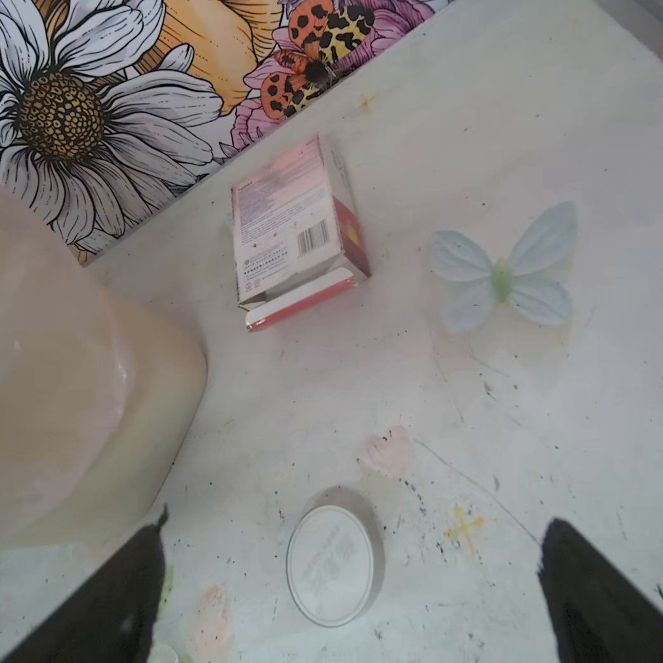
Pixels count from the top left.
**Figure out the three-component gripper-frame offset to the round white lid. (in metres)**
Left by 0.012 m, down by 0.176 m, forward by 0.110 m

